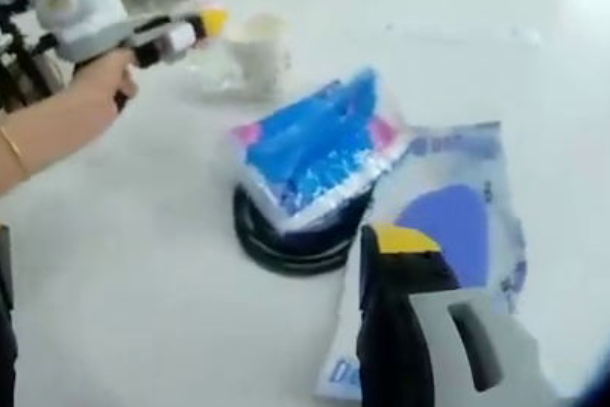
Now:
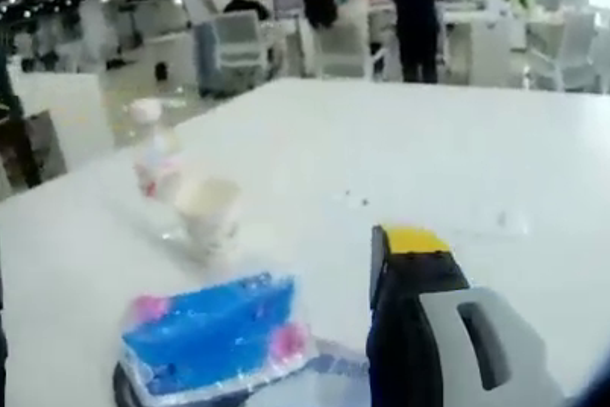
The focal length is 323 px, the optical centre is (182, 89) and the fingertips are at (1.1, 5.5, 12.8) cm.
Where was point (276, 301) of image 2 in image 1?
[362, 94]
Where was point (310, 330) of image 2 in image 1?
[400, 118]
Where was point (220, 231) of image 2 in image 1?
[278, 60]
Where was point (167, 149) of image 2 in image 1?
[199, 3]
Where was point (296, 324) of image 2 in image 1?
[382, 116]
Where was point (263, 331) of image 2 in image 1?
[356, 129]
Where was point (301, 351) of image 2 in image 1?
[396, 140]
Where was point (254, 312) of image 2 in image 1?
[344, 109]
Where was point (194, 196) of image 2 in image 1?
[247, 31]
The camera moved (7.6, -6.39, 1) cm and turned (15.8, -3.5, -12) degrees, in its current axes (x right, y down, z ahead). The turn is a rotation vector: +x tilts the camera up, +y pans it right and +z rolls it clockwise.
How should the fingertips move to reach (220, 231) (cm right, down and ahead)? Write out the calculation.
Match in image 1: (278, 60)
Lens distortion: small
Corrected for the turn = (278, 60) rotated by (-15.8, 3.5, 12) degrees = (297, 173)
Parallax in x = 297 − 220 = 77 px
Pixels from centre = 297 − 182 = 115 px
Depth = (focal length × move right − pixels from centre × move ahead) ÷ parallax = (323 × 7.6 − 115 × 1) ÷ 77 = (2454.8 − 115) ÷ 77 = 2339.8 ÷ 77 = 30.4 cm
Right of the camera ≈ 3.9 cm
Down from the camera ≈ 14.5 cm
From the fingertips = (right, down, depth) − fingertips = (3.9, 14.5, 30.4) − (1.1, 5.5, 12.8) = (2.8, 9.0, 17.6) cm
Between the fingers? no
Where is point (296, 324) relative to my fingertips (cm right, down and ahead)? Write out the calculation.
Match in image 1: (382, 116)
Lens distortion: large, but it mostly cancels out here
Corrected for the turn = (382, 116) rotated by (-15.8, 3.5, 12) degrees = (408, 263)
Parallax in x = 408 − 296 = 112 px
Pixels from centre = 408 − 182 = 226 px
Depth = (focal length × move right − pixels from centre × move ahead) ÷ parallax = (323 × 7.6 − 226 × 1) ÷ 112 = (2454.8 − 226) ÷ 112 = 2228.8 ÷ 112 = 19.9 cm
Right of the camera ≈ 9.2 cm
Down from the camera ≈ 19.1 cm
From the fingertips = (right, down, depth) − fingertips = (9.2, 19.1, 19.9) − (1.1, 5.5, 12.8) = (8.1, 13.6, 7.1) cm
Between the fingers? no
